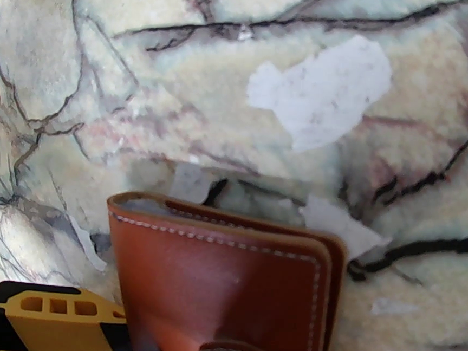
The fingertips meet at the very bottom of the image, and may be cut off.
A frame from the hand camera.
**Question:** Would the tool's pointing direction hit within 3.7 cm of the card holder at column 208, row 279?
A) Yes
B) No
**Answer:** A

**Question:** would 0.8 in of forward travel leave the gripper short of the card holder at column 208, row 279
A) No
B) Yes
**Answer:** A

